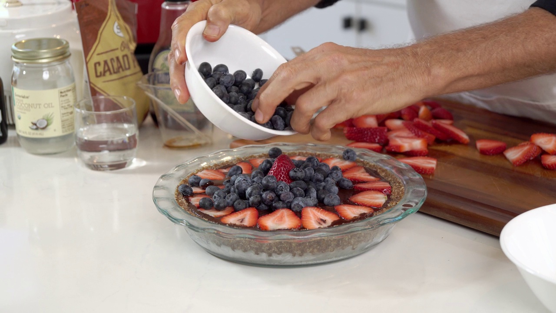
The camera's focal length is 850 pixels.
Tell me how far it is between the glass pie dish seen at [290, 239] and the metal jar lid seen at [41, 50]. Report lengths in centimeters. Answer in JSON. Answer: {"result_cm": 42.0}
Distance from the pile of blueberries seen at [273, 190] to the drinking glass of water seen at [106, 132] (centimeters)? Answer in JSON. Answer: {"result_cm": 28.5}
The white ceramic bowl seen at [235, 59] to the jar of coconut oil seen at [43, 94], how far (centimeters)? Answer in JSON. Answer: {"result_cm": 24.5}
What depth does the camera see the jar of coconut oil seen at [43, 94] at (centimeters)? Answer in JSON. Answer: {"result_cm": 98.8}
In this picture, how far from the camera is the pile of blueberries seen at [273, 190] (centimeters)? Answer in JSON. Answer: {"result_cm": 80.5}
